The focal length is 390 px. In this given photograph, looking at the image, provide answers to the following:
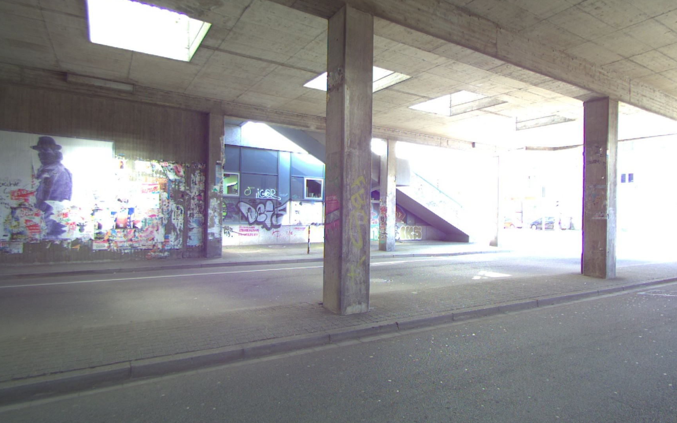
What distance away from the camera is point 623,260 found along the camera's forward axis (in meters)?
12.7

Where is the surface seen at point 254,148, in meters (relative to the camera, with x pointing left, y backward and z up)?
(3.65, -16.82, 2.62)

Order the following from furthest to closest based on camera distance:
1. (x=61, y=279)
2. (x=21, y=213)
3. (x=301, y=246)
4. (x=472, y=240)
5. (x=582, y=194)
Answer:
(x=472, y=240) > (x=301, y=246) > (x=21, y=213) > (x=582, y=194) > (x=61, y=279)

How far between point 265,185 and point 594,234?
12344mm

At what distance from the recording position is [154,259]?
11.1 meters

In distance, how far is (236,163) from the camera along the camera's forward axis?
16.4 m

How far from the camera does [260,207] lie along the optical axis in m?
16.9

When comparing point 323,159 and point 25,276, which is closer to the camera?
point 323,159

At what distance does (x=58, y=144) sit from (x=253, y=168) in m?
7.41

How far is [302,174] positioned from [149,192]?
7.60 metres

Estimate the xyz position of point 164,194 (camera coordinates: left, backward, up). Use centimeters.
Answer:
(527, -1179, 50)

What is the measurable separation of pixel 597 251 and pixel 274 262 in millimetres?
8377

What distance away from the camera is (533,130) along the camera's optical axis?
52.4ft

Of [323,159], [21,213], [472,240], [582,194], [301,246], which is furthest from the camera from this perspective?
[472,240]

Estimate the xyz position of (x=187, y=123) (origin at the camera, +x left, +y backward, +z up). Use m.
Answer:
(4.70, -12.09, 2.63)

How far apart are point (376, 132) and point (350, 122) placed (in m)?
10.6

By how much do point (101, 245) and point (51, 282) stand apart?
124 inches

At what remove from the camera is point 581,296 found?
701 cm

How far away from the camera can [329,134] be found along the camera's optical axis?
5355 mm

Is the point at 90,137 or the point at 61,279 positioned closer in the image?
the point at 61,279

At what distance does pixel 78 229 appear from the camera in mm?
10670

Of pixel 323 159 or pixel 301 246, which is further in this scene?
pixel 301 246

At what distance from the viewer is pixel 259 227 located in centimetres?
1696
